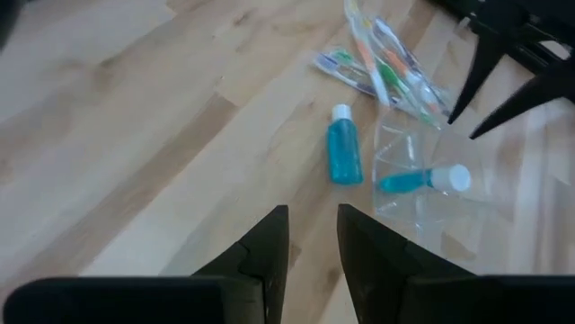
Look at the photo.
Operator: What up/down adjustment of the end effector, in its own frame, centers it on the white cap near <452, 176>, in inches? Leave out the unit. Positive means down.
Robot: 1.3
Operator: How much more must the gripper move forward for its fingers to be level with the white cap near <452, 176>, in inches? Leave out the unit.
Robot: 4.7
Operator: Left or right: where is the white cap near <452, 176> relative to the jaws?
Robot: right
